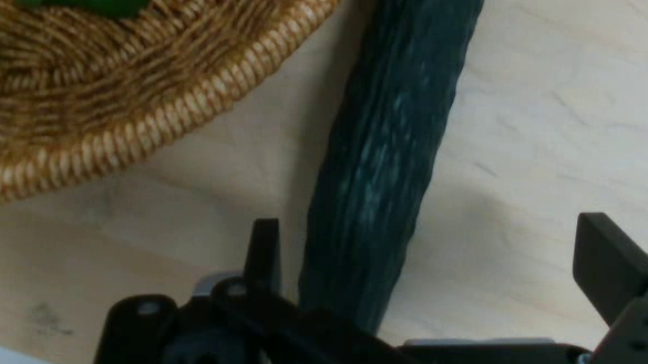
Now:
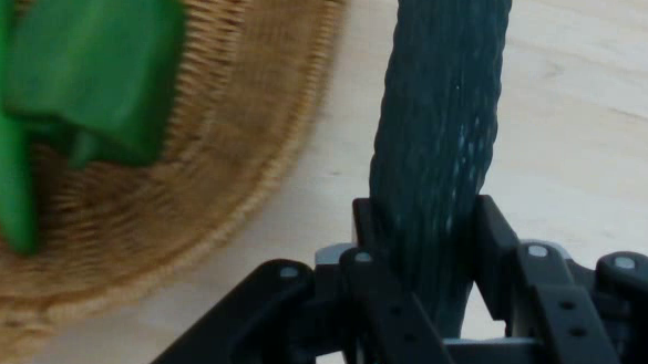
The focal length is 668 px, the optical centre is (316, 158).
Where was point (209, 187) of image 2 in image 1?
[218, 50]
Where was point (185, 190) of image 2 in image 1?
[184, 55]
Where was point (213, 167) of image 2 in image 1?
[225, 25]
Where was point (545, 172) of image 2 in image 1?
out of view
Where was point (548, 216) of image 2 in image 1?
out of view
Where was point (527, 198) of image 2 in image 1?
out of view
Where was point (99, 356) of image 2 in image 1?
[46, 279]
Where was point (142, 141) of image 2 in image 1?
out of view
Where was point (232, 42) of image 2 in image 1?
out of view
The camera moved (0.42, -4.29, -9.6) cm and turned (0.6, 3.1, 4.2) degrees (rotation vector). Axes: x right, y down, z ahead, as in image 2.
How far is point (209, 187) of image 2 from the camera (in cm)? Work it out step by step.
In image 1: (218, 50)
Lens distortion: small
With the camera's turn undone = (218, 50) rotated by (-0.6, -3.1, -4.2) degrees = (173, 65)
Disparity in y = 65 - 187 = -122 px
Pixels from centre = 65 - 158 = -93 px
Depth = (focal length * move down - pixels from centre * move ahead) / disparity = (668 * (-4.29) - (-93) * (-9.6)) / (-122) = (-2865.72 - 892.8) / (-122) = -3758.52 / (-122) = 30.8 cm
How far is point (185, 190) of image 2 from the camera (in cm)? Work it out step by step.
In image 1: (184, 55)
Lens distortion: small
With the camera's turn undone = (184, 55) rotated by (-0.6, -3.1, -4.2) degrees = (139, 72)
Disparity in y = 72 - 190 = -118 px
Pixels from centre = 72 - 158 = -86 px
Depth = (focal length * move down - pixels from centre * move ahead) / disparity = (668 * (-4.29) - (-86) * (-9.6)) / (-118) = (-2865.72 - 825.6) / (-118) = -3691.32 / (-118) = 31.3 cm
